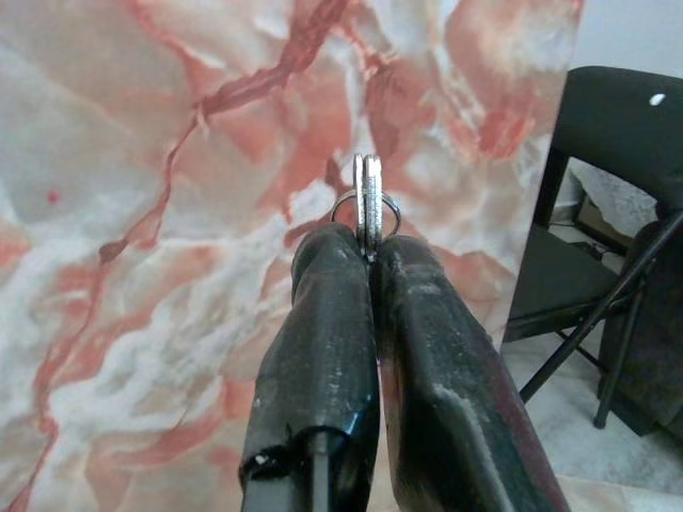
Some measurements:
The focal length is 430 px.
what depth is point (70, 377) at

0.226 m

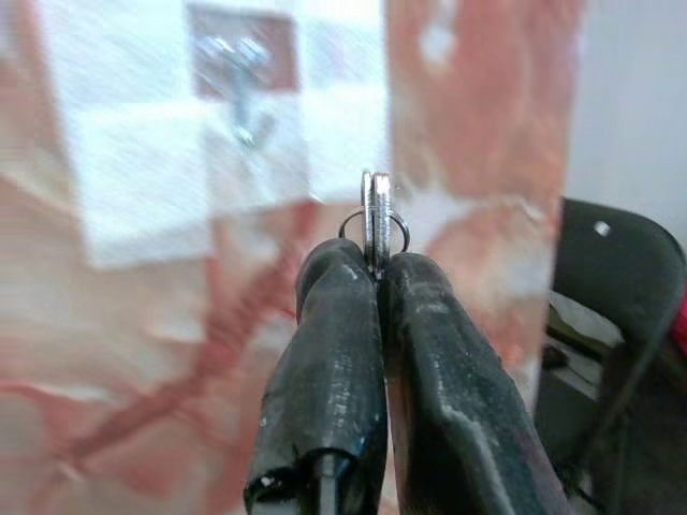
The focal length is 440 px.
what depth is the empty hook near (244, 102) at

0.127 m

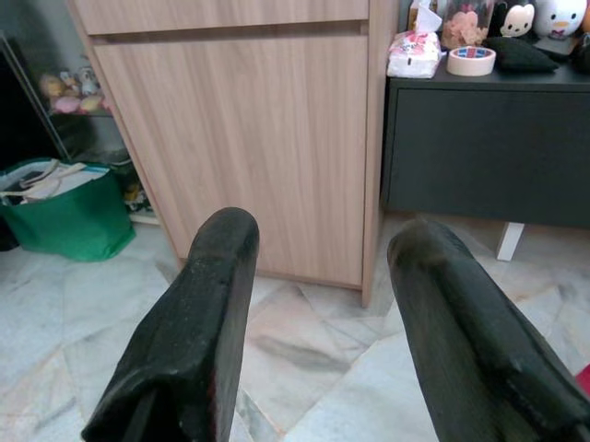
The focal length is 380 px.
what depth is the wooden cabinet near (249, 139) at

0.743 m

